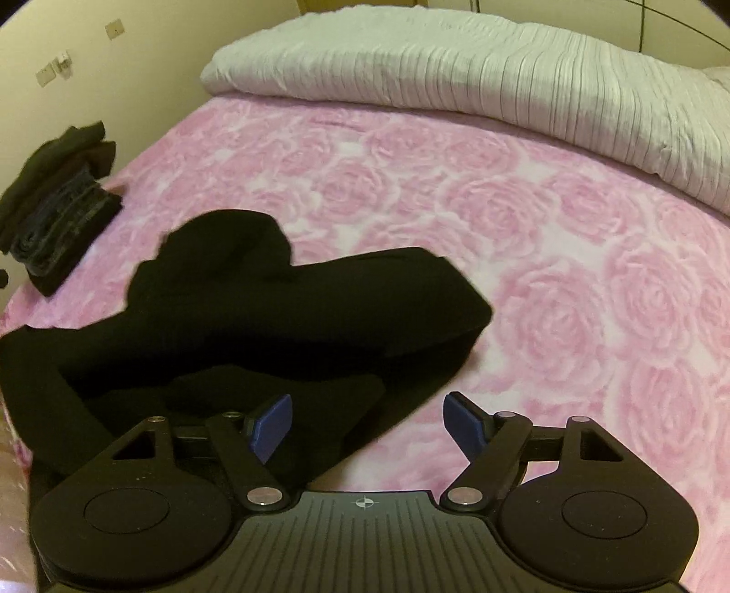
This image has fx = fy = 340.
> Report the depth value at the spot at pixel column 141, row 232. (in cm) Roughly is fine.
48 cm
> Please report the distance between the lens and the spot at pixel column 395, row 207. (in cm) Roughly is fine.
39 cm
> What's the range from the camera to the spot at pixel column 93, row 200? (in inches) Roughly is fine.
19 in
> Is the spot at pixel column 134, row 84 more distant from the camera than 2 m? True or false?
False
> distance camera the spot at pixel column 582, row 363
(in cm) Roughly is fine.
25 cm
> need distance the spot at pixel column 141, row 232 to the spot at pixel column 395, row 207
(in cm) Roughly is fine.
43 cm
